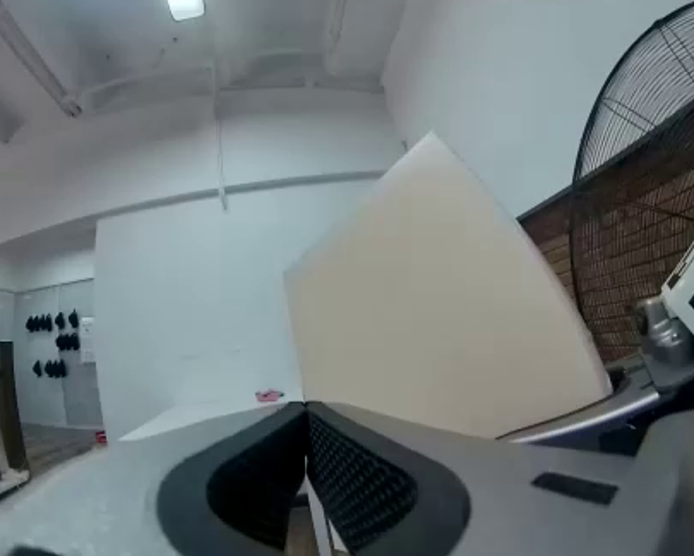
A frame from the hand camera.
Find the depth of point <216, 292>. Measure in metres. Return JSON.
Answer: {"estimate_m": 1.5}
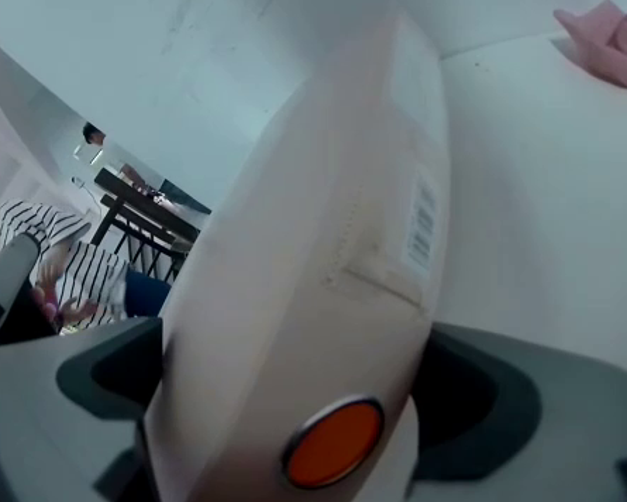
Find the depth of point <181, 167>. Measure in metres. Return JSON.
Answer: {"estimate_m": 0.6}
